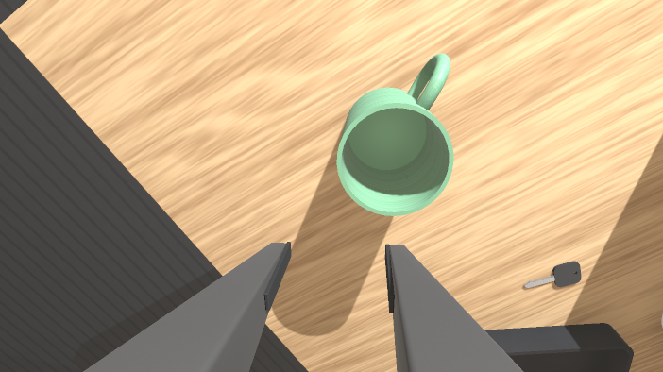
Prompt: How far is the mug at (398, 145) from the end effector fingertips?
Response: 21.4 centimeters.

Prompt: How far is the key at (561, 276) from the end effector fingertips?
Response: 34.0 centimeters.

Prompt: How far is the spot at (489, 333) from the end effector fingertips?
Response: 34.3 centimeters.

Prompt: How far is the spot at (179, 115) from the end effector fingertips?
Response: 26.4 centimeters.

